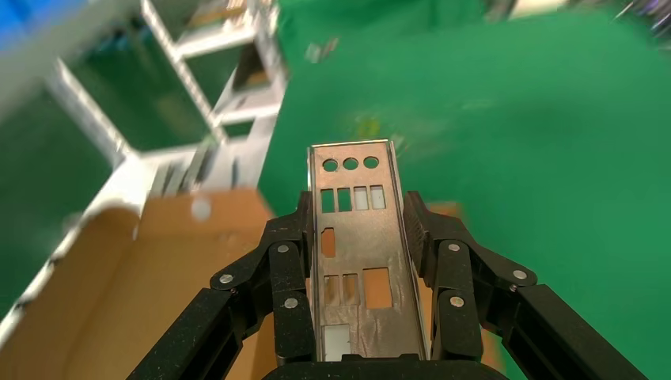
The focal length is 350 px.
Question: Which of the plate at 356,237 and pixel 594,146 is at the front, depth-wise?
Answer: the plate at 356,237

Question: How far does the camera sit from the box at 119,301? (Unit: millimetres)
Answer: 324 millimetres

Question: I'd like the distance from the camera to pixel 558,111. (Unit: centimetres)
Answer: 40.1 centimetres

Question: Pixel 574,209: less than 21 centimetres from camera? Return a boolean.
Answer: false

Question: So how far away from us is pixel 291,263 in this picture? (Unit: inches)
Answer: 4.4 inches

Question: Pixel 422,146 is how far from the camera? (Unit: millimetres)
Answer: 420 millimetres

